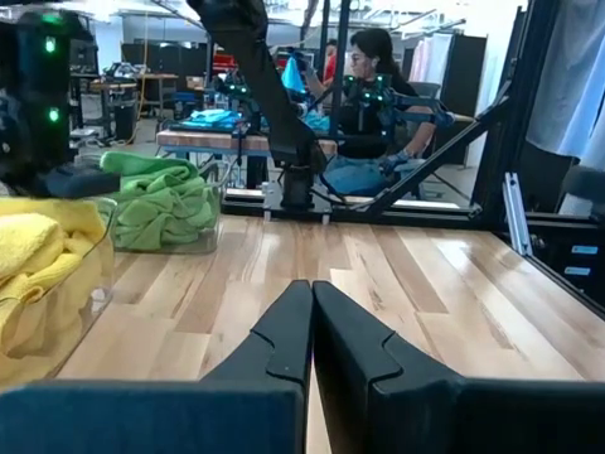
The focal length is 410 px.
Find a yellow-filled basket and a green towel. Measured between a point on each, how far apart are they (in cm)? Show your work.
Yellow-filled basket: pixel (18, 338), depth ≈ 28.6 cm
Green towel: pixel (167, 201), depth ≈ 57.7 cm
Gap in the image plane ≈ 12.1 cm
Depth gap = 57.7 - 28.6 = 29.1 cm
Distance = sqrt(gap in the image plane^2 + depth gap^2) = sqrt(12.1^2 + 29.1^2) = 31.5 cm
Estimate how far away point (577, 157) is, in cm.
273.5
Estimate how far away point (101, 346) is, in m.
0.386
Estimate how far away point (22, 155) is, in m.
0.347
